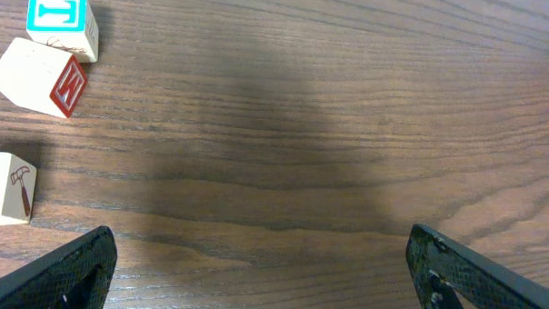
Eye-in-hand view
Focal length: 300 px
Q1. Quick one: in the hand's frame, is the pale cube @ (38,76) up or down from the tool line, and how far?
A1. It's 3.9 centimeters up.

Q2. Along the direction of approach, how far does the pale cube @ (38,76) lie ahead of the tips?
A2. The pale cube @ (38,76) is 8.4 centimeters ahead.

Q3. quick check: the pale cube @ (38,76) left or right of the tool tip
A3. Hmm, left.

